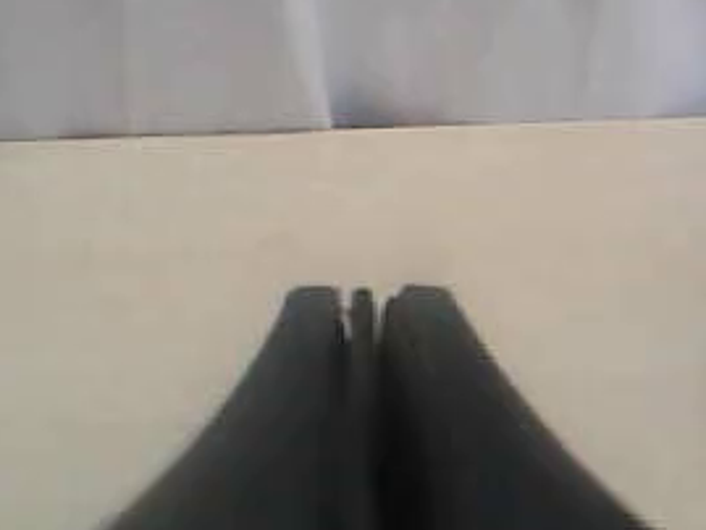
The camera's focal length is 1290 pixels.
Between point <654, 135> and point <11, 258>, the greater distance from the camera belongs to point <654, 135>.
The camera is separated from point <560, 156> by 26.6 in.
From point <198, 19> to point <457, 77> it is 5.7 in.
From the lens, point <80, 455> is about 18.9 in away.
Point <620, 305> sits 21.5 in from the camera.
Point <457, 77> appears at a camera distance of 27.8 in.
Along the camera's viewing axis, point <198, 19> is 26.7 in out.
